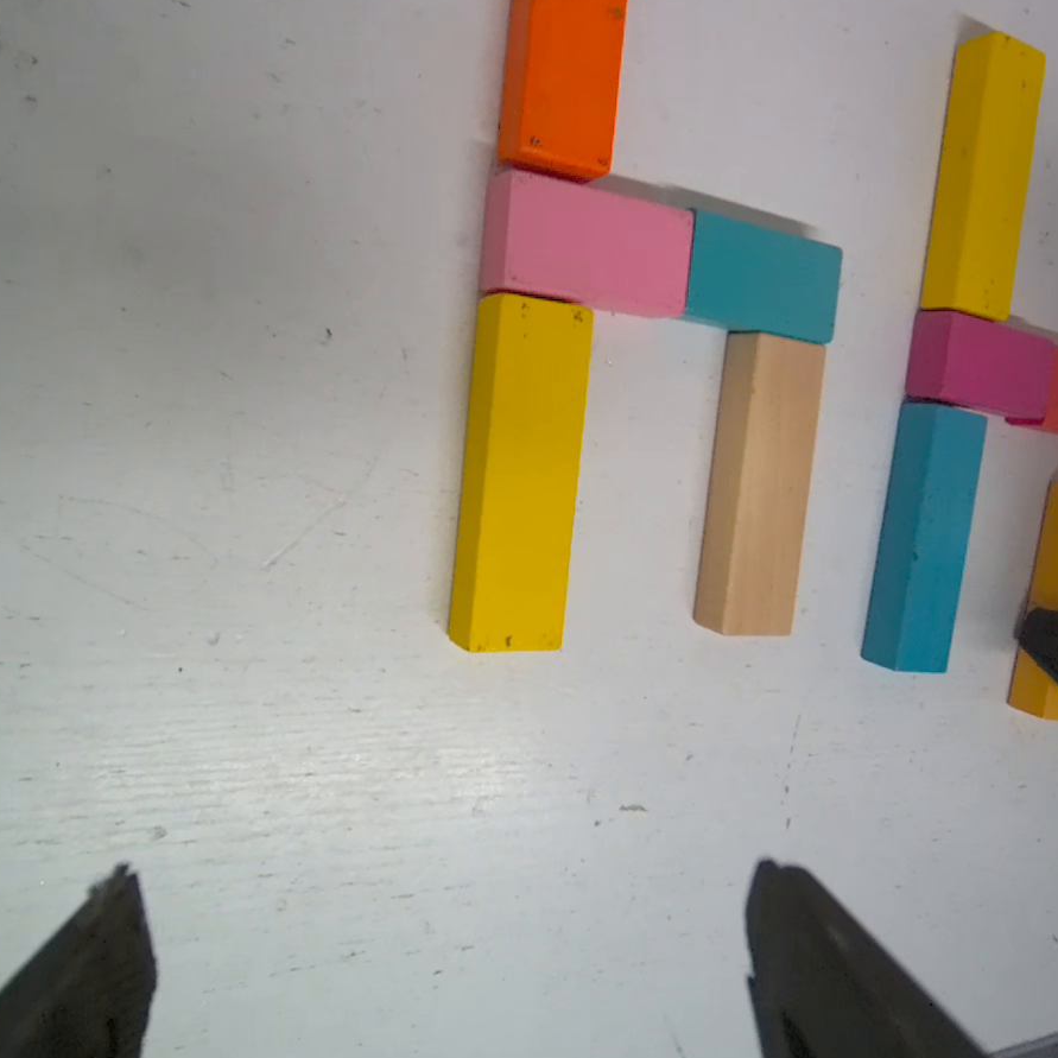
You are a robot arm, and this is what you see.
true width of the yellow block at column 534, row 336	3 centimeters
the yellow block at column 534, row 336 actual length	9 centimeters
depth to the yellow block at column 534, row 336	21 centimeters
